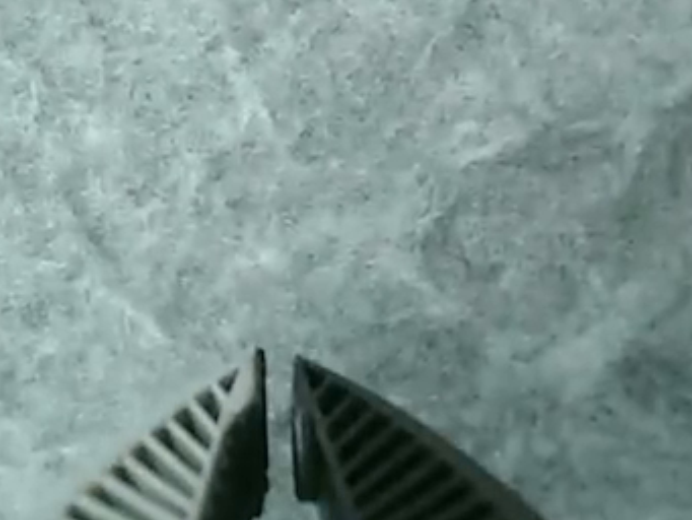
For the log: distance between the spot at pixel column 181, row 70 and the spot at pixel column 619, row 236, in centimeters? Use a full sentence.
The direct distance between the spot at pixel column 181, row 70 and the spot at pixel column 619, row 236 works out to 9.4 centimeters.
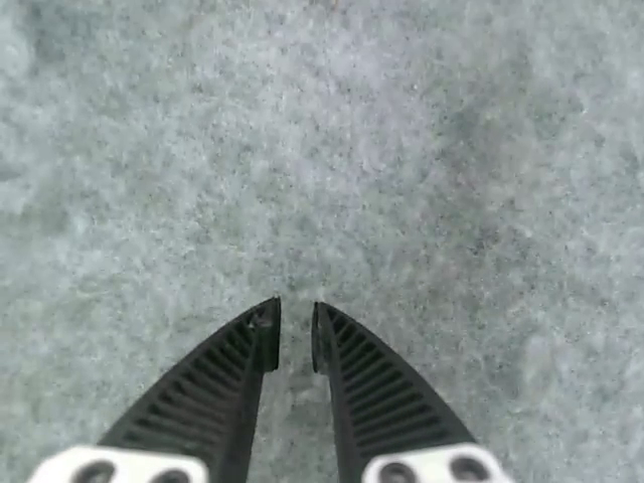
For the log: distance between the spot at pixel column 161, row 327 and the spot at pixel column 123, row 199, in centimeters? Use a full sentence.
The direct distance between the spot at pixel column 161, row 327 and the spot at pixel column 123, row 199 works out to 3.8 centimeters.
